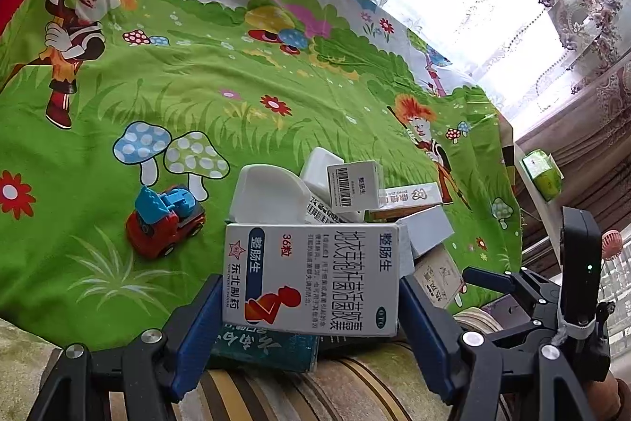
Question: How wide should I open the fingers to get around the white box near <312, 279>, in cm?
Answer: 4 cm.

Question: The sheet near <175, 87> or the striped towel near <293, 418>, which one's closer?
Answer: The striped towel.

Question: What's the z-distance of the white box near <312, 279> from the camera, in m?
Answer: 0.10 m.

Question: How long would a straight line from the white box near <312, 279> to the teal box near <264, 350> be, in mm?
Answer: 65 mm.

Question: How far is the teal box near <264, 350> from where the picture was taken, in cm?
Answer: 13 cm.

